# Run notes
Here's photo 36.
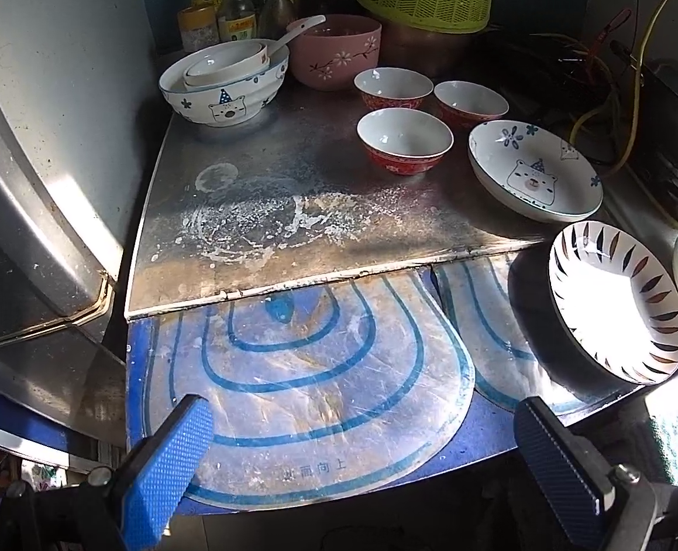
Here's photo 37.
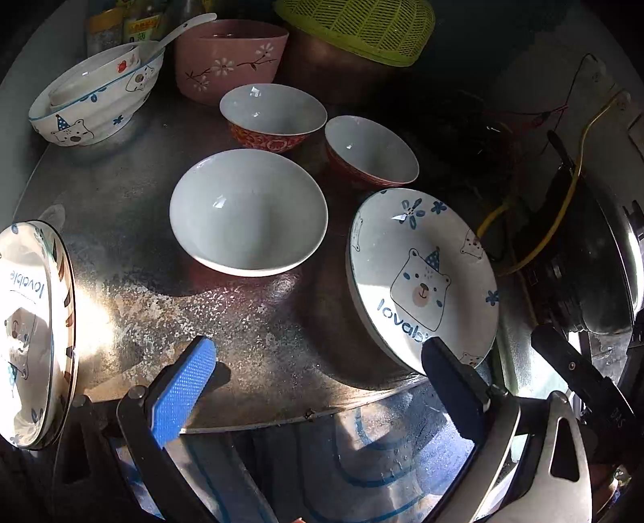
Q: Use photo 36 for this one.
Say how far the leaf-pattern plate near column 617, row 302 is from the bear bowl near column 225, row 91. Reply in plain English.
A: Roughly 50.6 cm in a straight line.
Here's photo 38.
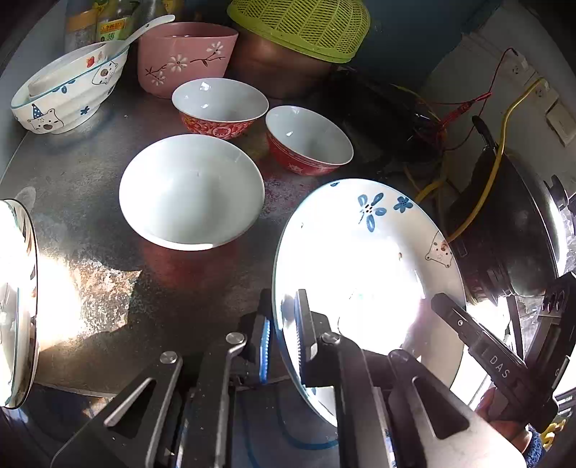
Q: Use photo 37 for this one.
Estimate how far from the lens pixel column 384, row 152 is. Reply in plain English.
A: Pixel column 384, row 152 sits about 25.5 cm away.
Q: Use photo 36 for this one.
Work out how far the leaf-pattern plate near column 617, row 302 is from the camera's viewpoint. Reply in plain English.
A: About 30.0 cm.
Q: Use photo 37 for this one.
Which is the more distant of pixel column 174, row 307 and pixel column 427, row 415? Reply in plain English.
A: Pixel column 427, row 415 is the farther one.
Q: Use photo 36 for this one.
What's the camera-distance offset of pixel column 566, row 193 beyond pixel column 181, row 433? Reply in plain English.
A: Estimated 28.2 cm.
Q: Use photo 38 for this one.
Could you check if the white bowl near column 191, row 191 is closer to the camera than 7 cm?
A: No.
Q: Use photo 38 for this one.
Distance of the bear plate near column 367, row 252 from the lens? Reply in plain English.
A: Close to 17.1 cm.
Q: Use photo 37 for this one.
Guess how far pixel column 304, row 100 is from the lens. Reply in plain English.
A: Its depth is about 23.4 cm.
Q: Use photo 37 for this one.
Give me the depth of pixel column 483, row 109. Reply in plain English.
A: About 28.4 cm.
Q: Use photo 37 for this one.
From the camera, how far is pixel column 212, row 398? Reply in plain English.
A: Pixel column 212, row 398 sits about 13.6 cm away.
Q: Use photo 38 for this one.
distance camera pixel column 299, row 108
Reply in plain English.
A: It's 23.8 cm away.
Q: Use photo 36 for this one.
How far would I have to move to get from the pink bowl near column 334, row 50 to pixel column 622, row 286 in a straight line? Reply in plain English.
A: The distance is about 47.8 cm.
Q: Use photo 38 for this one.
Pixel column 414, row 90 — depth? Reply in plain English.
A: I'd estimate 50.8 cm.
